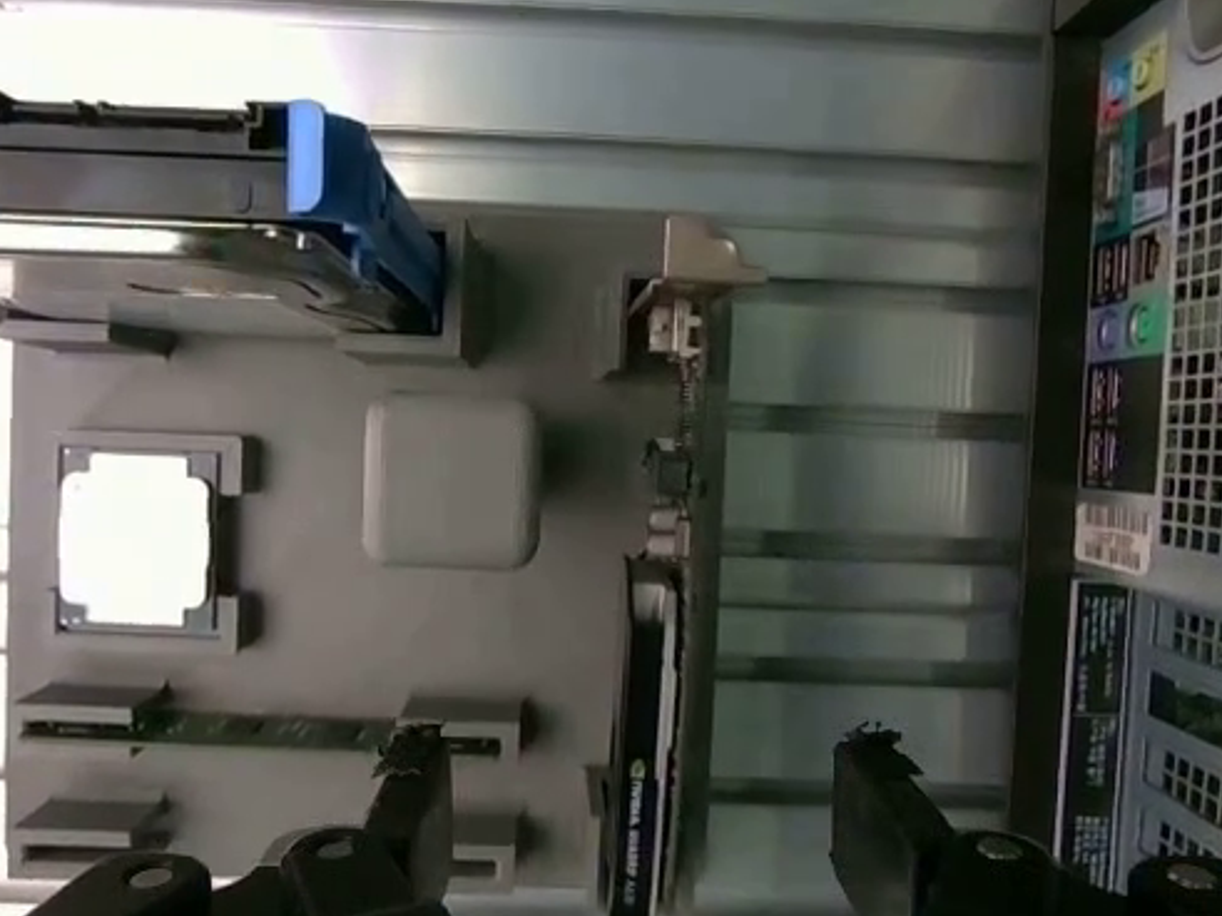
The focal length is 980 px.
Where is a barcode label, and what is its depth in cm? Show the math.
Pixel: (1113, 526)
Endpoints: (1113, 501), (1113, 571)
Span in pixels = 571 - 501 = 70 px
Actual span: about 1.9 cm
Depth = focal length * actual span / span in pixels = 980 * 1.9 / 70 = 26.6 cm
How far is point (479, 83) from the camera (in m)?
0.301
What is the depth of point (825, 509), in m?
0.308
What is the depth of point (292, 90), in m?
0.300
